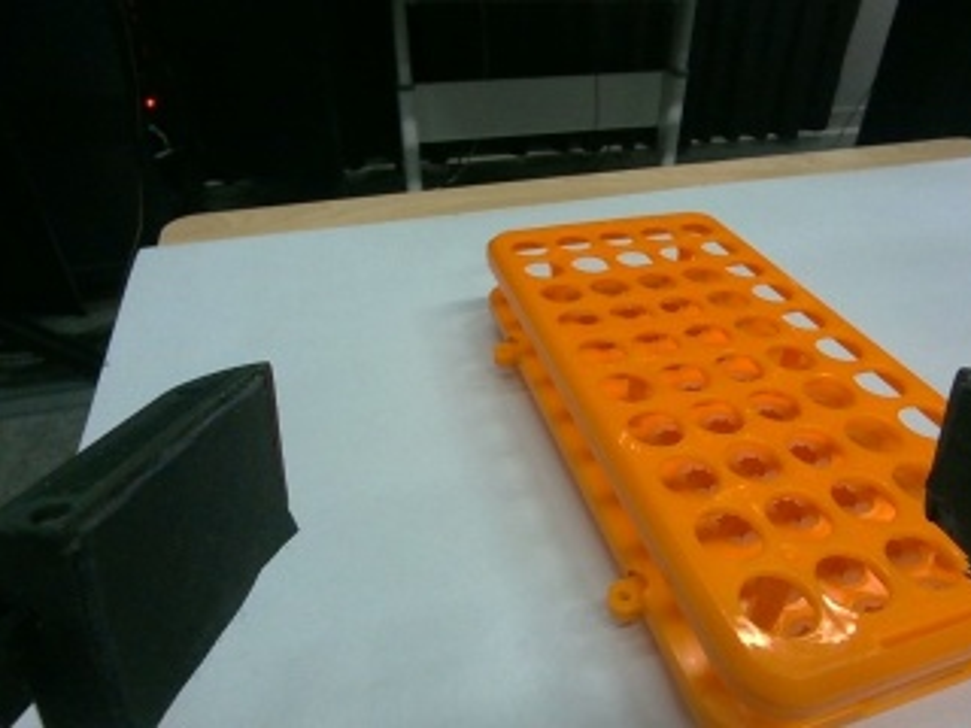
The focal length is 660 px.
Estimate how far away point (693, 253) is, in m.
0.32
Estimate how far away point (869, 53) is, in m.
2.56
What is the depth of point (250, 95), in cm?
166.2
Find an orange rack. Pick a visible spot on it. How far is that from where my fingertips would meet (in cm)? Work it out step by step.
Where the fingertips would meet: at (599, 408), depth ≈ 11.4 cm
Orange rack: at (744, 426), depth ≈ 21.4 cm
Forward = object depth − fingertip depth = 21.4 − 11.4 = 10.0 cm
Right of the fingertips ≈ 5.6 cm
Down from the fingertips ≈ 1.2 cm
Straight-line distance = √(forward² + right² + down²) = √(10.0² + 5.6² + 1.2²) = 11.5 cm
